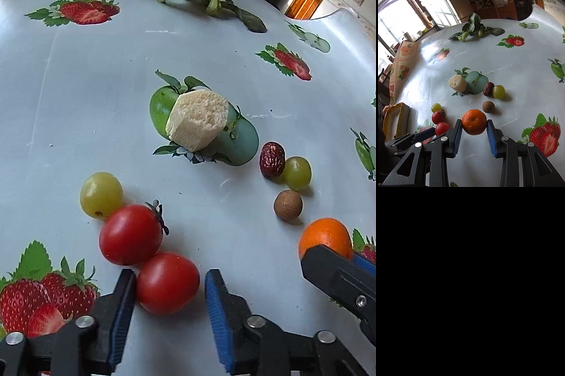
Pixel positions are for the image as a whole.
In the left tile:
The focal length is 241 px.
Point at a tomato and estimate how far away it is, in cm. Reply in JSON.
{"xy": [167, 283], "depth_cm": 10.7}
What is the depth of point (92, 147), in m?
0.145
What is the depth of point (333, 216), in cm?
17.4
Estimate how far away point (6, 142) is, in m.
0.131
